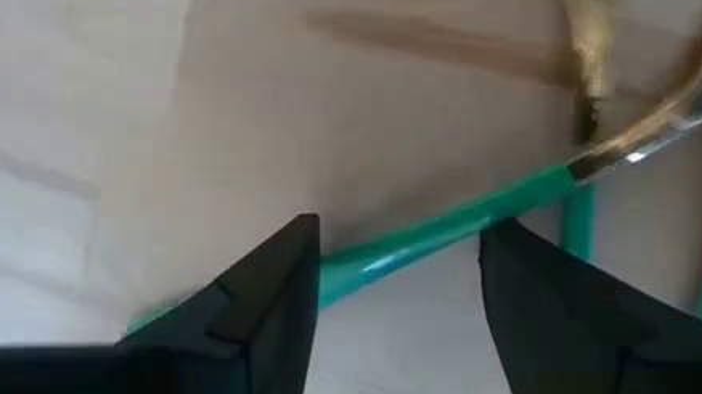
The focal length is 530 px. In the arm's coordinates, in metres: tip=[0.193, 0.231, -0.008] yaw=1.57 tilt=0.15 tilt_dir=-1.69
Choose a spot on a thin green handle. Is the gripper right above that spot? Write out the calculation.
Thin green handle: at (455, 219)
Going straight down, the gripper lands at: (404, 237)
Error right in the image ≈ 0.010 m
Error up in the image ≈ 0.008 m
Image right, in the arm's axes = (cos(yaw), sin(yaw)) = (cos(1.57), sin(1.57)) = (0.001, 1.000)
Image up, in the arm's axes = (-sin(yaw), cos(yaw)) = (-1.000, 0.001)
Move = error right · image right + error up · image up = 0.010 · (0.001, 1.000) + 0.008 · (-1.000, 0.001) = (-0.008, 0.010) m
New position = tip + move = (0.193, 0.231) + (-0.008, 0.010) = (0.185, 0.241) m
Distance to move = √((-0.008)² + 0.010²) = 0.013 m
Lined up (within 0.02 m)? 0.013 < 0.02, so yes
